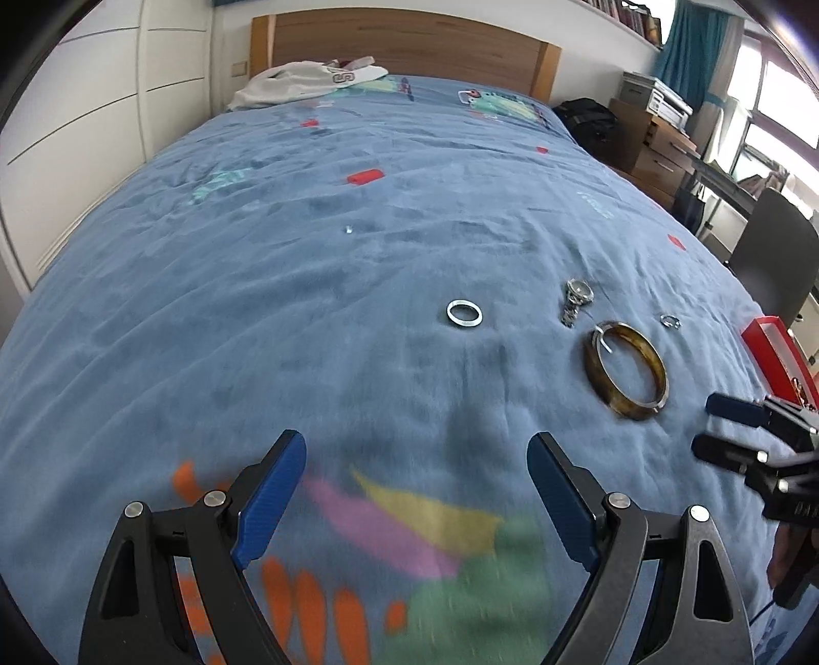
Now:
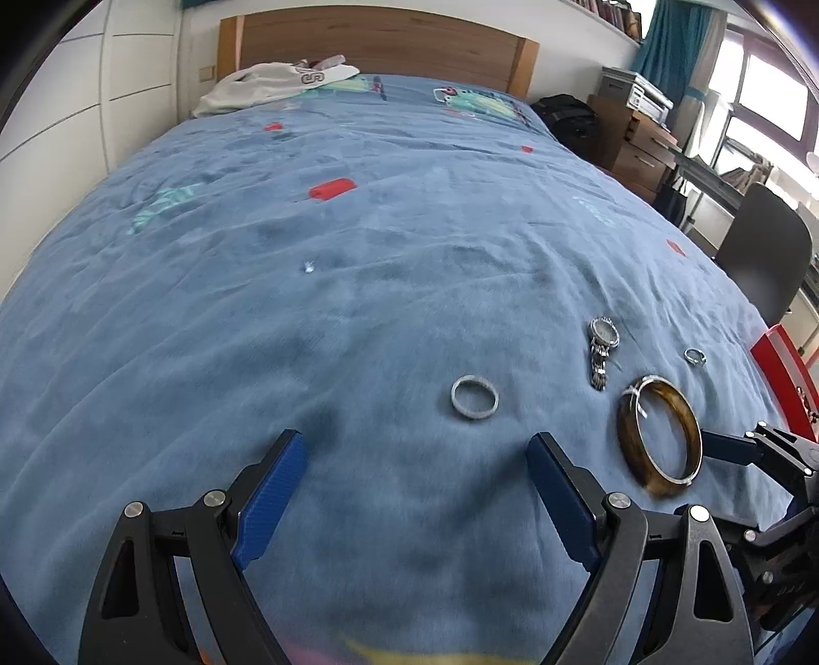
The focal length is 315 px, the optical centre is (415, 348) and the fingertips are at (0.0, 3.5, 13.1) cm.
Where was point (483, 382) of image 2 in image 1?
[471, 305]
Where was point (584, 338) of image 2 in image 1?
[561, 291]
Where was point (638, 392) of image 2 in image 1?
[602, 331]
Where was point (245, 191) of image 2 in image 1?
[294, 175]
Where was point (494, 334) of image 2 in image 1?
[483, 278]
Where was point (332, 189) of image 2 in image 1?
[366, 177]
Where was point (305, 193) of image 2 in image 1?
[343, 179]
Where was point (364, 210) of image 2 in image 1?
[391, 193]
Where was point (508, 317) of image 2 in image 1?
[496, 269]
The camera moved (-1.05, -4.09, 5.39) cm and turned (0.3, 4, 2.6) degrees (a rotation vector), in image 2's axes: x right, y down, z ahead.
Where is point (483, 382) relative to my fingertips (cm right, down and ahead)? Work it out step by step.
In image 1: (471, 305)
Lens distortion: small
Corrected for the turn = (471, 305) rotated by (-0.3, -4, -2.6) degrees = (447, 305)
Shift in y = 305 - 382 = -77 px
Pixels from centre = 305 - 348 = -43 px
Depth = (focal length * move down - pixels from centre * move ahead) / shift = (315 * (-4.09) - (-43) * 5.39) / (-77) = (-1288.35 - (-231.77)) / (-77) = -1056.58 / (-77) = 13.7 cm
Right of the camera = (x - centre x) * depth / focal length = (483 - 415) * 13.7 / 315 = 3.0 cm
Down from the camera = (y - centre y) * depth / focal length = (382 - 348) * 13.7 / 315 = 1.5 cm
From the fingertips = (right, down, depth) - fingertips = (3.0, 1.5, 13.7) - (0.0, 3.5, 13.1) = (3.0, -2.0, 0.6) cm
Between the fingers? maybe
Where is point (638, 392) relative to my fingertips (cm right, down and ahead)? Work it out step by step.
In image 1: (602, 331)
Lens distortion: too large to triangulate
Depth ~ 13.8 cm
Right of the camera ~ 12.0 cm
Down from the camera ~ 2.4 cm
From the fingertips = (right, down, depth) - fingertips = (12.0, 2.4, 13.8) - (0.0, 3.5, 13.1) = (12.0, -1.1, 0.7) cm
Between the fingers? no
